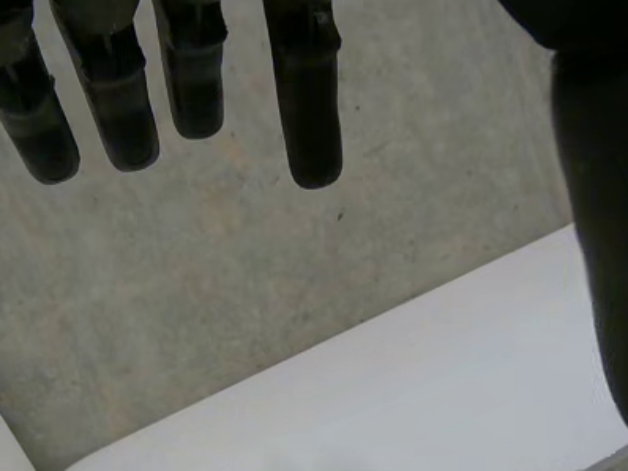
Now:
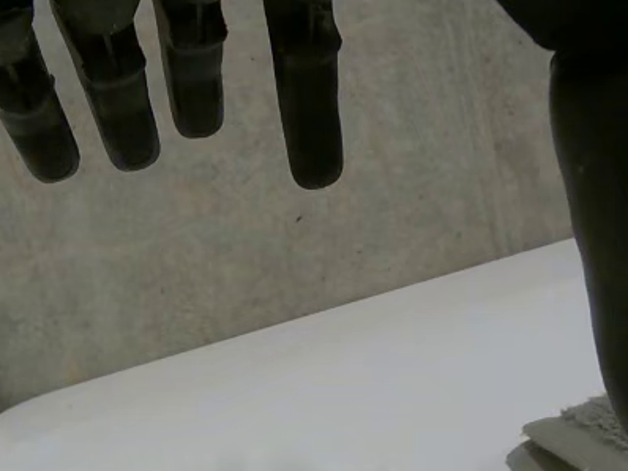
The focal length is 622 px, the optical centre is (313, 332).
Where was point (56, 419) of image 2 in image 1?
out of view
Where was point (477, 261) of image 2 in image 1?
[541, 232]
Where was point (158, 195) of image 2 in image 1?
[182, 216]
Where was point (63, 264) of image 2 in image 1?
[92, 309]
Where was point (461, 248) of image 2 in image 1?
[522, 221]
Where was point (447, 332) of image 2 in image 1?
[546, 322]
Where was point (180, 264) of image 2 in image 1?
[218, 288]
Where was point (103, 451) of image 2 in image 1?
out of view
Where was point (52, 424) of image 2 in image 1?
out of view
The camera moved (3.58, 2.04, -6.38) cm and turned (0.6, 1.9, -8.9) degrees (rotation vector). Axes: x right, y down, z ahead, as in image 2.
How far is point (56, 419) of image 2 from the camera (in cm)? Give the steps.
Same point in image 1: out of view, so can't triangulate
Estimated depth ≈ 54.0 cm
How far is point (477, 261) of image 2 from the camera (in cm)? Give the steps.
Same point in image 1: (541, 232)
Lens distortion: small
With the camera's turn undone = (541, 232) rotated by (-0.6, -1.9, 8.9) degrees = (530, 274)
Disparity in x = 530 - 477 = 53 px
Pixels from centre = 530 - 313 = 217 px
Depth = (focal length × move right - pixels from centre × move ahead) / disparity = (622 × 3.58 - 217 × (-6.38)) / 53 = (2226.76 - (-1384.46)) / 53 = 3611.22 / 53 = 68.1 cm
